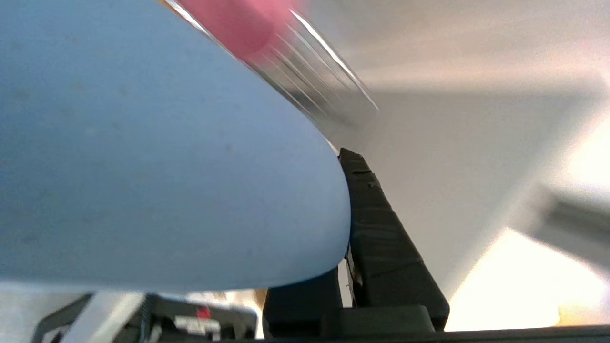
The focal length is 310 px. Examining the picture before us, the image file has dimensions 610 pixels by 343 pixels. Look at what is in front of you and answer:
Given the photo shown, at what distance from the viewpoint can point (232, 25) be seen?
30.4 cm
